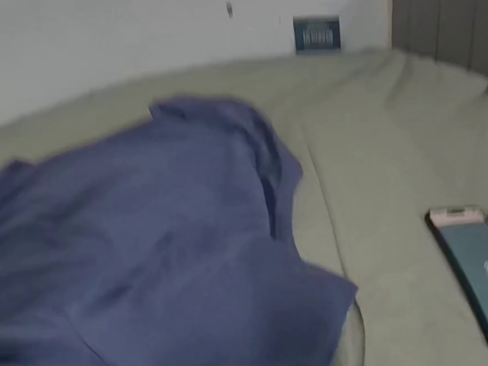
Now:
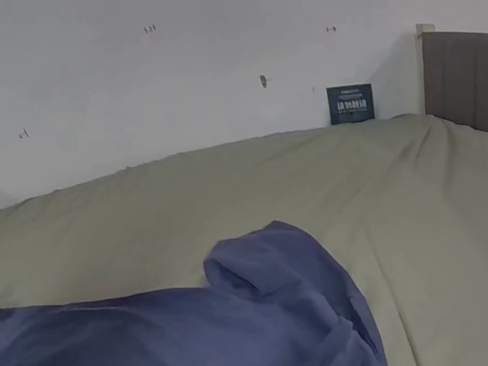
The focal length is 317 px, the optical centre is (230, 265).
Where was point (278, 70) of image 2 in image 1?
[244, 0]
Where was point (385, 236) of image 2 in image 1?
[318, 127]
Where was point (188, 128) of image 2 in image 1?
[152, 52]
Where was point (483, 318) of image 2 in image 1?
[408, 196]
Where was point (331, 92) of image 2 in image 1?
[297, 23]
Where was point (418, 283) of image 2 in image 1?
[343, 162]
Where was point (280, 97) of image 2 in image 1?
[245, 26]
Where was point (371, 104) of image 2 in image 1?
[337, 37]
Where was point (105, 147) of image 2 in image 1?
[71, 72]
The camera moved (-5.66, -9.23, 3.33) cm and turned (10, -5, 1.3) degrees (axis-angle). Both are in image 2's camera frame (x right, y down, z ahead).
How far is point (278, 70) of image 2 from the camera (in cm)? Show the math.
Same point in image 1: (244, 0)
Lens distortion: too large to triangulate
Depth by eye ≈ 97.2 cm
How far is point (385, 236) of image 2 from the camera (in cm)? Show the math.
Same point in image 1: (318, 127)
Lens distortion: too large to triangulate
Depth by eye ≈ 42.7 cm
